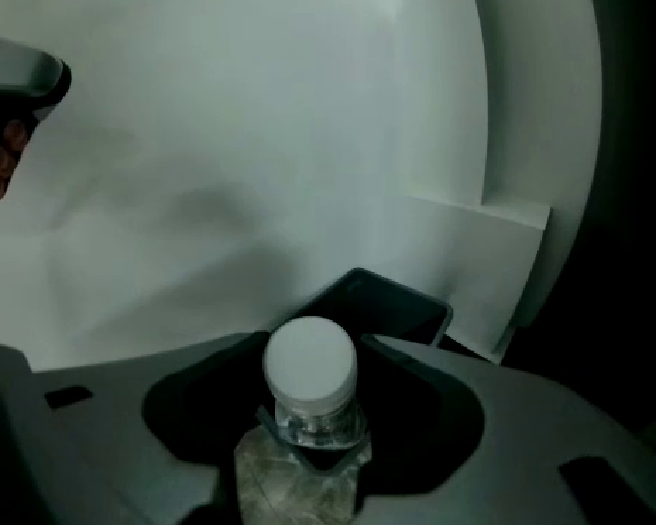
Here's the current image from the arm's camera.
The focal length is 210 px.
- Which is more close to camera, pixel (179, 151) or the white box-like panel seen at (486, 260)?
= pixel (179, 151)
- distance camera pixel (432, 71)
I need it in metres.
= 0.231
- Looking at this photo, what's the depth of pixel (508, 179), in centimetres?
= 29.1
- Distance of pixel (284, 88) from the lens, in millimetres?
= 207
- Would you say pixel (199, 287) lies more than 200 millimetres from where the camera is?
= Yes
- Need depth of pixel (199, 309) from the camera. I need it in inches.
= 10.0
